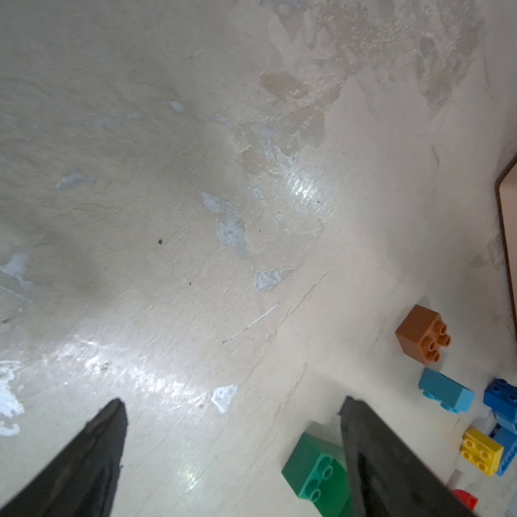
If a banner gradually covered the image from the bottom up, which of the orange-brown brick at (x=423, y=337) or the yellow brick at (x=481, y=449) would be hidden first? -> The yellow brick
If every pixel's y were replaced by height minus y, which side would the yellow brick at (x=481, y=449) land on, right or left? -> Right
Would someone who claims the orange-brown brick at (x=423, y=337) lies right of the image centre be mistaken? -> No
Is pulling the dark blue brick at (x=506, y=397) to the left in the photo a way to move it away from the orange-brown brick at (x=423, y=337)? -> No
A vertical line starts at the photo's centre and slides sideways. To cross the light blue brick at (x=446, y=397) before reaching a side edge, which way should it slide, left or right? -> Right
